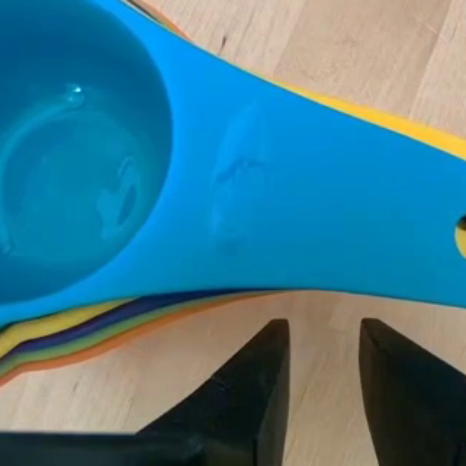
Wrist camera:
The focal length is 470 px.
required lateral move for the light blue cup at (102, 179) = Left.
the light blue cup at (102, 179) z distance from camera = 10.5 centimeters.
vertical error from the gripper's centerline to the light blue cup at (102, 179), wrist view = 3.5 centimeters up.
